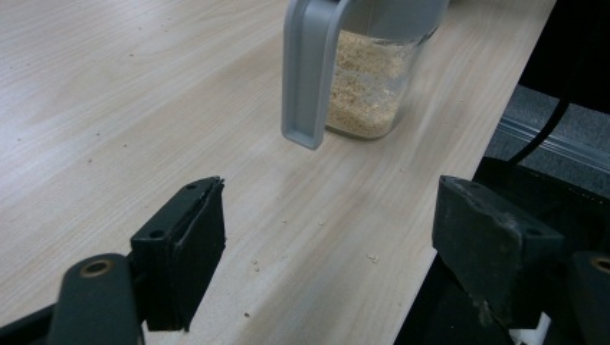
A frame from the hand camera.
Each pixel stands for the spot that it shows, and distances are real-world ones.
[request] Tell me the distance between point (274, 263) and point (560, 161). No need to be exact. Spell it out.
[reply] One hundred twenty-four centimetres.
[request] How far away does point (274, 263) sit from the point where this was shot? No need to be exact. Spell it out.
[reply] Fourteen centimetres.
[request] What distance is point (111, 71) from the camera at? No need to be exact. Spell it out.
[reply] Twenty-three centimetres.
[request] ok so point (560, 161) and point (189, 94), which one is further away from the camera in this shot
[reply] Point (560, 161).
[request] Estimate the depth separation of point (216, 141) relative to point (394, 42). No need to be exact. Spell it out.
[reply] Five centimetres.
[request] Distance of point (85, 164) from the lens? No need to be exact. Spell it out.
[reply] Eighteen centimetres.
[request] How far would I have to move to get from point (189, 94) to point (111, 71) in a straight line? No need to be exact. Spell it out.
[reply] Seven centimetres.
[request] Could you work out the distance between point (394, 42) and point (216, 141)? No need to be exact. Spell it out.
[reply] Eleven centimetres.
